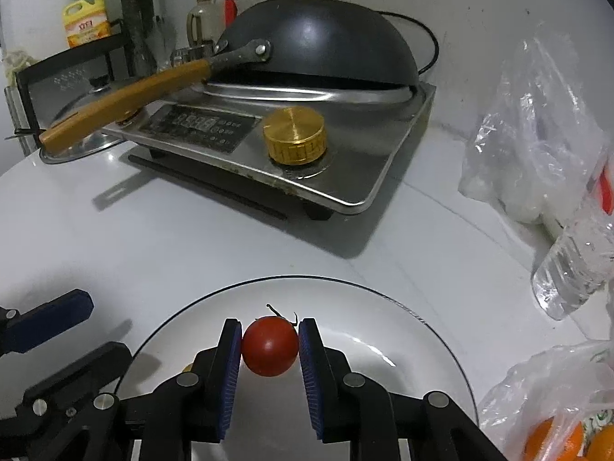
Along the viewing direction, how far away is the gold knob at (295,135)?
approximately 15.2 cm
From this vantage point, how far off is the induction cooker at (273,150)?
approximately 16.3 cm
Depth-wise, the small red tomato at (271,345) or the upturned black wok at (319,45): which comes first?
the small red tomato
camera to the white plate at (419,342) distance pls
approximately 12.7 cm
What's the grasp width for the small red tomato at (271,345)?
approximately 2.5 cm
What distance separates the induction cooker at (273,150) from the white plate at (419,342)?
approximately 13.8 cm
